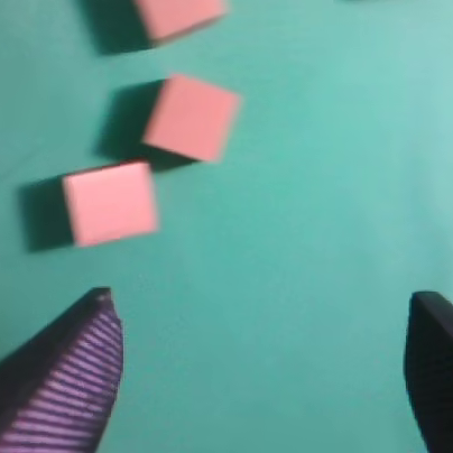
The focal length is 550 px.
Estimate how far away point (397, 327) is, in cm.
29.9
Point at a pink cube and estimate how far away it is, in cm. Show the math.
Position in the image: (110, 200)
Edges: (69, 212), (153, 194)
Apparent size = √((153 - 69)² + (212 - 194)²) = 86 px
Actual size ≈ 3.4 cm
Distance = focal length × actual size / apparent size = 550 × 3.4 / 86 = 21.7 cm
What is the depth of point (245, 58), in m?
0.26
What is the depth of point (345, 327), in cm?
29.2
